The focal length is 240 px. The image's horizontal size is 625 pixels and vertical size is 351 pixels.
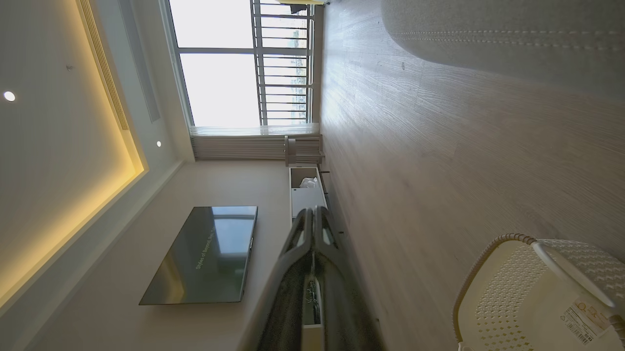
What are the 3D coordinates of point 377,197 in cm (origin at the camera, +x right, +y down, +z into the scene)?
(36.3, 12.9, 133.1)

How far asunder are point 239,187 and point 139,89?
184.2 cm

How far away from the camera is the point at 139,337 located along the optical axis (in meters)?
1.546

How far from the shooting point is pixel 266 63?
3267 millimetres

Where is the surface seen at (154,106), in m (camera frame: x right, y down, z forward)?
(-2.188, -0.955, 3.334)

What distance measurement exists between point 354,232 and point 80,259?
252.7 centimetres

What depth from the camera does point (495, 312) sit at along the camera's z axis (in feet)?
1.358

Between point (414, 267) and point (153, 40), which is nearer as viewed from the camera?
point (414, 267)

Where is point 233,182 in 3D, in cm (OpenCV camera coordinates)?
(-97.9, 10.5, 305.3)

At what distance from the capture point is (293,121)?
3.593 meters

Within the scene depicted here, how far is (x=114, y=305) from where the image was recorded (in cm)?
175.0

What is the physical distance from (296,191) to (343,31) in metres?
1.407

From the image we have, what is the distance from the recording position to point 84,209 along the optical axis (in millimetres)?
2376

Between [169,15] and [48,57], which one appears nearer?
[48,57]

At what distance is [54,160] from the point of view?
2108mm

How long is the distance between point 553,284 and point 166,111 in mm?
4101

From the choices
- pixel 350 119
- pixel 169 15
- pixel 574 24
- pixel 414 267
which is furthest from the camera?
pixel 169 15

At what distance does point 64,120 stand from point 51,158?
1.296ft

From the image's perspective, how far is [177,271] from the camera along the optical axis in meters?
1.884

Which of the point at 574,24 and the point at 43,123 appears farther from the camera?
the point at 43,123

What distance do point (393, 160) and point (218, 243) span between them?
1708 mm

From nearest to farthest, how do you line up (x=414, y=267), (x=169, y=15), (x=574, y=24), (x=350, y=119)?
(x=574, y=24), (x=414, y=267), (x=350, y=119), (x=169, y=15)

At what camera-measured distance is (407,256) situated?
1017 millimetres
